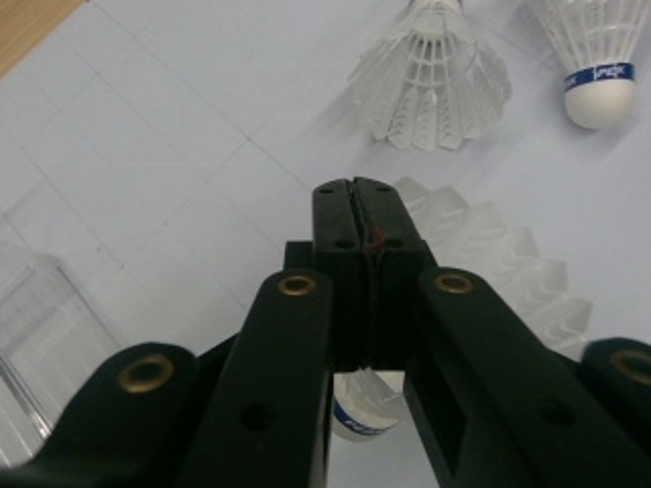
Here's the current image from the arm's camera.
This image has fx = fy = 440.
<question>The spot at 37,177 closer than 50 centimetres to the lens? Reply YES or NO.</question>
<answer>YES</answer>
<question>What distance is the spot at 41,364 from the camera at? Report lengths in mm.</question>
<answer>That's 215 millimetres.</answer>
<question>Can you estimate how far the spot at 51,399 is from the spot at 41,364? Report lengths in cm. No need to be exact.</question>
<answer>2 centimetres or so.</answer>
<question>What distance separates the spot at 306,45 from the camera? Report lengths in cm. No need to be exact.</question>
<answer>It's 24 centimetres away.</answer>
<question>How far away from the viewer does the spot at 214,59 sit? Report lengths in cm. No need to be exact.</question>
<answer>That's 24 centimetres.</answer>
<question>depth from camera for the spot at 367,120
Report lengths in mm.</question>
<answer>The depth is 218 millimetres.</answer>
